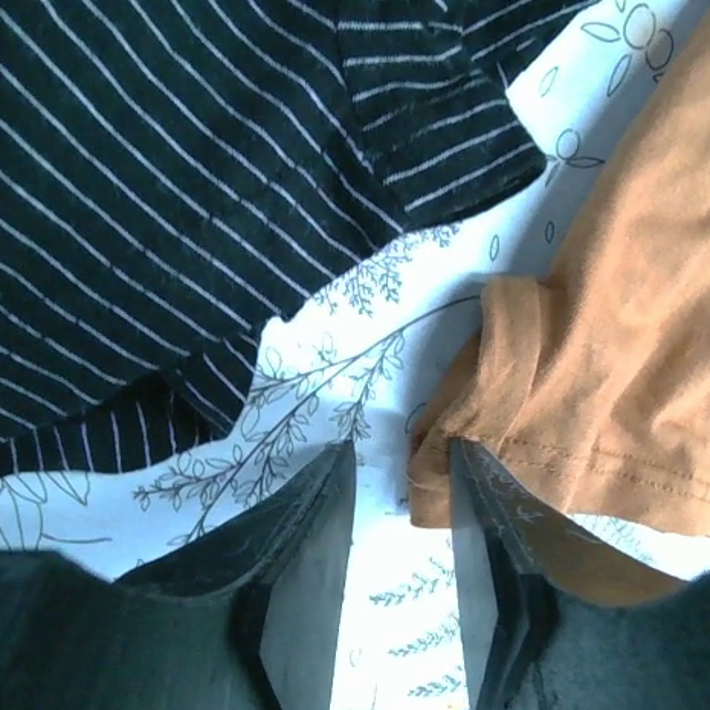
Query: If you cut the picture in two and binned the half without the part of the brown fabric @ (687,382), which half, left or right, did you bin?
Result: left
Query: If a curtain were drawn across the photo starting from the left edge, would the black garment @ (77,179) be hidden before the centre is?
Result: yes
